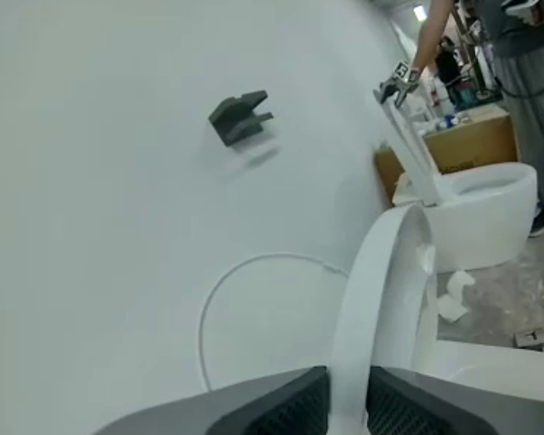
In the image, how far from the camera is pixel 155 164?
528 mm

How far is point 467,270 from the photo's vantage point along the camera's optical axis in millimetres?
780

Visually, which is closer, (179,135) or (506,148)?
(179,135)

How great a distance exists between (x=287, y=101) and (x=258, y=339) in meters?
0.86

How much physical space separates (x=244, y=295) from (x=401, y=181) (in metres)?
1.04

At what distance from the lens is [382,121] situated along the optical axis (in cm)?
77.6

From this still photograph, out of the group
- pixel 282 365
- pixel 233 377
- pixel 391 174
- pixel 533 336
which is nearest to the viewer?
pixel 233 377

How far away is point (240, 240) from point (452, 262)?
3.158ft

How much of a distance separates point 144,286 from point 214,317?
0.28m

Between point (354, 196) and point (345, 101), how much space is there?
59.0 cm

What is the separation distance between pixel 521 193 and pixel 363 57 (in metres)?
1.61

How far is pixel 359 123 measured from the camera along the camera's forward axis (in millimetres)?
1224

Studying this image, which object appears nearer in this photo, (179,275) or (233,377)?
(233,377)

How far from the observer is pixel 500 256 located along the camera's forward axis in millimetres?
658

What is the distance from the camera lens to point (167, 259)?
1.623ft

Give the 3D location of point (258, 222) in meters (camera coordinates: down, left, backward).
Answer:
(0.014, 0.040, -0.660)

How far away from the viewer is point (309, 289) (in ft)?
1.06

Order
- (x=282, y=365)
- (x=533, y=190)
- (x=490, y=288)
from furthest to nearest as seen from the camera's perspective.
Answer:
1. (x=490, y=288)
2. (x=533, y=190)
3. (x=282, y=365)

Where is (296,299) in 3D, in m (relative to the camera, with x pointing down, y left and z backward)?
(0.119, -0.031, -0.307)

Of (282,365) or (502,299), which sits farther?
(502,299)

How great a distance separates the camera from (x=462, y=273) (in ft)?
2.55

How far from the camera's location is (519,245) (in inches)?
24.02

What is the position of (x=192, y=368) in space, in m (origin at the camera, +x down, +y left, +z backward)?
(0.326, 0.202, -0.443)
